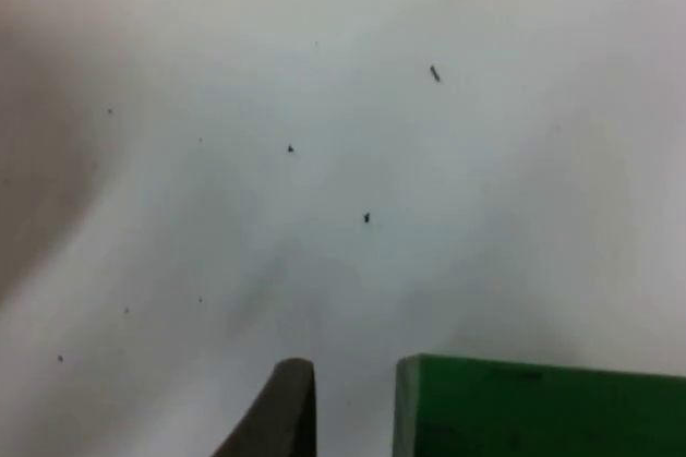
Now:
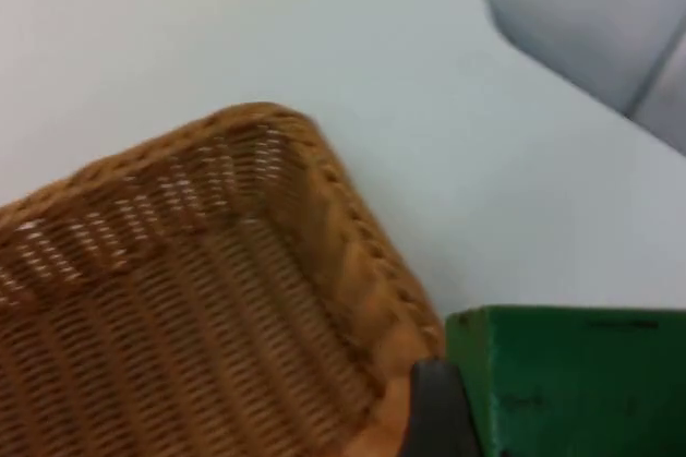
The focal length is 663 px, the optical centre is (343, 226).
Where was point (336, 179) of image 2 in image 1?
out of view
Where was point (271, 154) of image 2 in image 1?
out of view
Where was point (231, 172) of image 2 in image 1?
out of view
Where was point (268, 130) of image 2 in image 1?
out of view
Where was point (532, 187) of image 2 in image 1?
out of view
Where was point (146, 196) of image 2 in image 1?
out of view
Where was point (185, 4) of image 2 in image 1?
out of view
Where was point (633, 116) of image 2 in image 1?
out of view
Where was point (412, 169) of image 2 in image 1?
out of view
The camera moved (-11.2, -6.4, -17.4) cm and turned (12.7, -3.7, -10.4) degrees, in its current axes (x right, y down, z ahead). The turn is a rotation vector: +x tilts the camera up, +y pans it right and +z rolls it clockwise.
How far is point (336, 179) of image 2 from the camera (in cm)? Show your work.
In image 1: out of view, so can't triangulate
Depth by eye ≈ 32.8 cm
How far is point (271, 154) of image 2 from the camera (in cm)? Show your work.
In image 1: out of view, so can't triangulate
Depth by eye ≈ 35.3 cm
